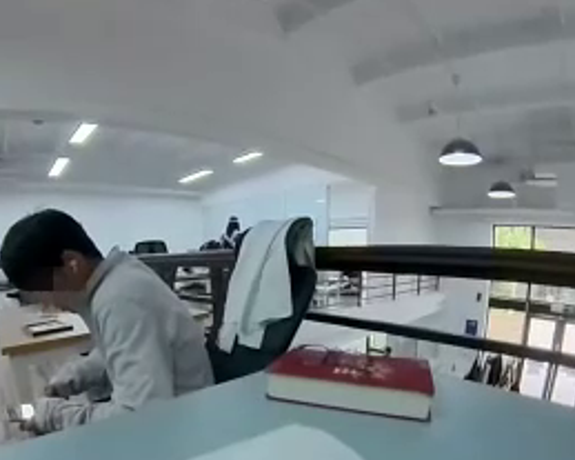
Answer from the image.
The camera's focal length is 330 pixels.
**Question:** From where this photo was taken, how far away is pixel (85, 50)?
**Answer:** 255.0 centimetres

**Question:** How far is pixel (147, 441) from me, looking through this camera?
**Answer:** 36.4 centimetres

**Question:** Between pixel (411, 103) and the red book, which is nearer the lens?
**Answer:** The red book

